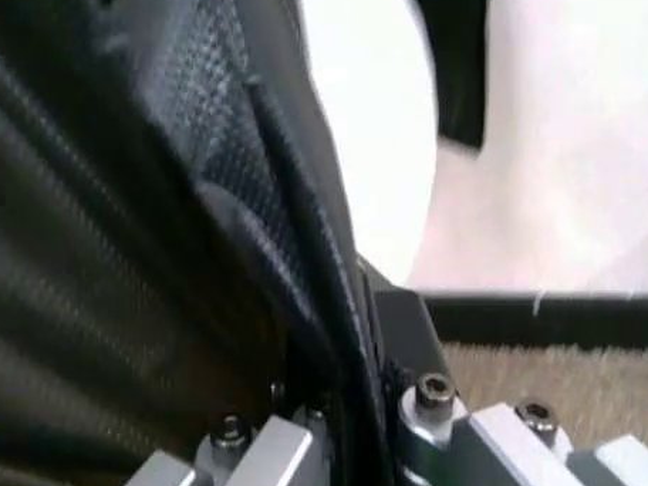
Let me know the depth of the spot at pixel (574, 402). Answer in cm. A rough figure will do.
44 centimeters.
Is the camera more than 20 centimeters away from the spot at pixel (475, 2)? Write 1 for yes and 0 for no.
1
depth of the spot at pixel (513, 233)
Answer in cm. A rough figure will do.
45 centimeters.
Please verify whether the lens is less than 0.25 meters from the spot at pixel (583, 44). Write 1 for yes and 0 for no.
0
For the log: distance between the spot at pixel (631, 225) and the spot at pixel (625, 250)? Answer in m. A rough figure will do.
0.02 meters.
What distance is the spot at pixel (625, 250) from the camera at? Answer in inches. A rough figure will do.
17 inches.
